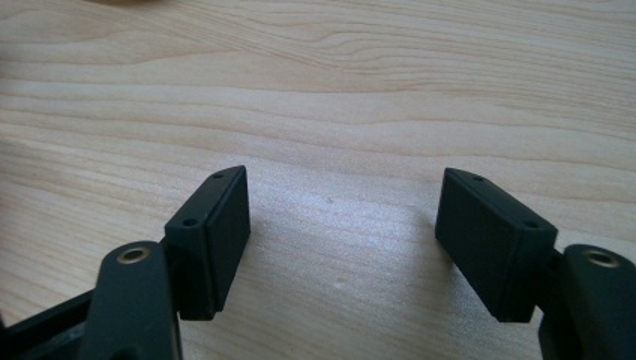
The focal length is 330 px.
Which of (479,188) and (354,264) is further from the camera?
(354,264)

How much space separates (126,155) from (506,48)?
0.544 ft

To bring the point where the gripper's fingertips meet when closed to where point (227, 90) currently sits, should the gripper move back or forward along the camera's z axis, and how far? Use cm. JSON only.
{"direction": "forward", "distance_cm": 2.1}

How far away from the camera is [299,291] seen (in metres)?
0.094

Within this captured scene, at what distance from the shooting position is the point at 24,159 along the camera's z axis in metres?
0.117

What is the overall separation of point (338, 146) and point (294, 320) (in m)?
0.061

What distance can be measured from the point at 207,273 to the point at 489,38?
15.8 centimetres

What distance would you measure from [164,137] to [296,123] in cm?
5.0

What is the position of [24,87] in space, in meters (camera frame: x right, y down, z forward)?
(-0.121, -0.038, 0.134)

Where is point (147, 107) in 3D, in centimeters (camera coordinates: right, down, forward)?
(-6.7, -2.9, 12.9)

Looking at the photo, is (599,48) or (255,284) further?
(599,48)

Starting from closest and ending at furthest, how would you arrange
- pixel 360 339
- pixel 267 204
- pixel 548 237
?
pixel 548 237 < pixel 360 339 < pixel 267 204

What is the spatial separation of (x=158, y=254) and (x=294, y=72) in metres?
0.099

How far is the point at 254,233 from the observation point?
0.103 metres

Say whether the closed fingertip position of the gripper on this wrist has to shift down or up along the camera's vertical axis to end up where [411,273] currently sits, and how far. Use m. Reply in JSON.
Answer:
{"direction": "down", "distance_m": 0.022}

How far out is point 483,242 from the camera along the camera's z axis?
0.232ft

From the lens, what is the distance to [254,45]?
0.147m

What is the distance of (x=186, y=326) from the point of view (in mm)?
89

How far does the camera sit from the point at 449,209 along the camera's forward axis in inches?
3.33

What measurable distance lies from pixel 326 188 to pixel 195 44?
94 millimetres

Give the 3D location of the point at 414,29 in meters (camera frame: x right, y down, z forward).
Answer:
(0.046, -0.071, 0.154)

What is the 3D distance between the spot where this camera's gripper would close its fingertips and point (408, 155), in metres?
0.029

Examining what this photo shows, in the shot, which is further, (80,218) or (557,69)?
(557,69)

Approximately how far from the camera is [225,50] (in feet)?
0.477

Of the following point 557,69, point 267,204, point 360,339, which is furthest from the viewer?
point 557,69

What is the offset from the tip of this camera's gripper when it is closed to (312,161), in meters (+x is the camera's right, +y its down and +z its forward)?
(-0.011, -0.013, 0.004)

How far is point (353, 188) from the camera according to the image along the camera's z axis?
0.111 m
